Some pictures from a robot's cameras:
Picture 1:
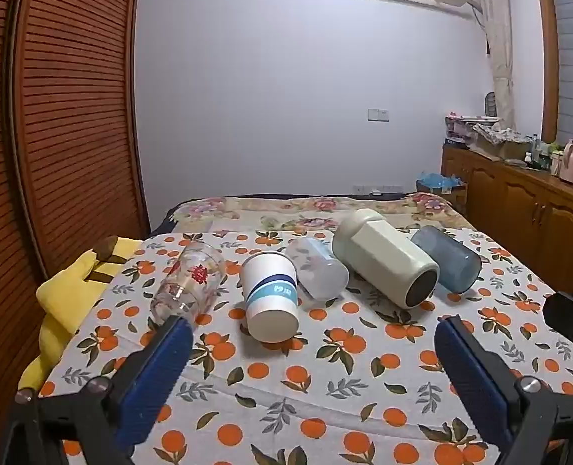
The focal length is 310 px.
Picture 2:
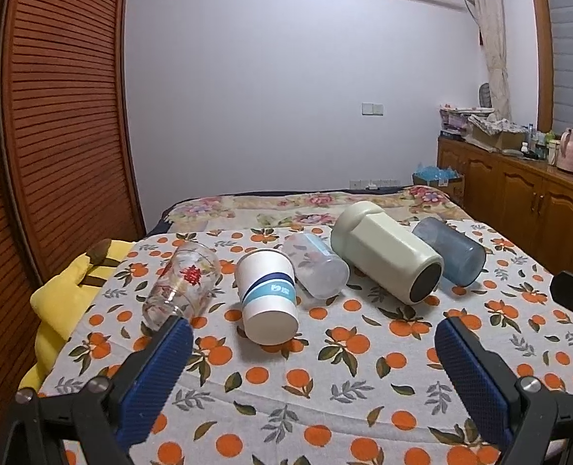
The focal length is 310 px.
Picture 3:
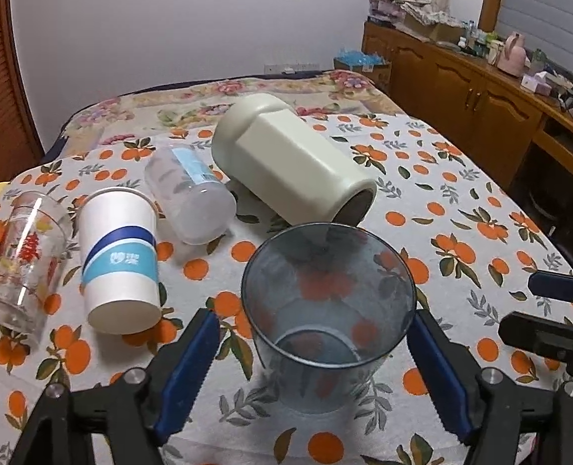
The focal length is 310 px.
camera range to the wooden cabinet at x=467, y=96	1266 mm
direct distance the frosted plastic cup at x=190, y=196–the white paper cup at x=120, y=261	75 mm
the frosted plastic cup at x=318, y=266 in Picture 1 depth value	362 mm
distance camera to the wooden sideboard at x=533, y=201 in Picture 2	1265 mm
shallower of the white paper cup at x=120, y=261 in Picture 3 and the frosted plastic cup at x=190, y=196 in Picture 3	The white paper cup
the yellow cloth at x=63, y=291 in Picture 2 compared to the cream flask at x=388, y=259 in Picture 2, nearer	The cream flask
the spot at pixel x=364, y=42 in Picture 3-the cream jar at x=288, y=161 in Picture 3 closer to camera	The cream jar at x=288, y=161 in Picture 3
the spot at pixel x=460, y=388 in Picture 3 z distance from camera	64 mm
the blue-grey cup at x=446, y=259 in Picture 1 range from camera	369 mm
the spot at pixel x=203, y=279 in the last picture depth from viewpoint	228 mm
